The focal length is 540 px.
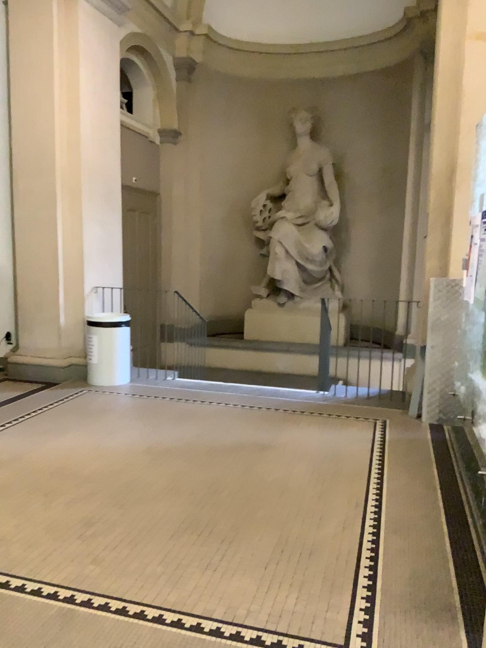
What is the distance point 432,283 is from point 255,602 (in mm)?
3313

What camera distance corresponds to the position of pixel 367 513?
3004 mm

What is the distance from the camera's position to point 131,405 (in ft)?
16.2

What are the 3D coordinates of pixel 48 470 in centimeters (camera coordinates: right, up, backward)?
(-125, -95, -347)

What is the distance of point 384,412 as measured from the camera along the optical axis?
16.2 ft

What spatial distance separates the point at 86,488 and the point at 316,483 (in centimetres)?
141

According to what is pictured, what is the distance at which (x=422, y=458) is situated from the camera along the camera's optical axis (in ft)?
12.6

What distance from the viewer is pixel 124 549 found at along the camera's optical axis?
261 centimetres

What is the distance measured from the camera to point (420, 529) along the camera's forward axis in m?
2.83

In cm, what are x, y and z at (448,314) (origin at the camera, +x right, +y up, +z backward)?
(174, 7, -462)

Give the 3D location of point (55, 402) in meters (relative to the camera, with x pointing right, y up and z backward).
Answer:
(-1.67, -0.71, -4.82)

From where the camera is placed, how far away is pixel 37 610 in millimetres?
2174

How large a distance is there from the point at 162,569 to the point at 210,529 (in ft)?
1.34

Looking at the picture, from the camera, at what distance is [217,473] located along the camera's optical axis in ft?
11.5

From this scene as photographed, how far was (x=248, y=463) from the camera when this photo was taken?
3691mm

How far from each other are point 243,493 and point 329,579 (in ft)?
3.04

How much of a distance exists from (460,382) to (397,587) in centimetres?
246

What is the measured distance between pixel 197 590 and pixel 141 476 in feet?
4.06
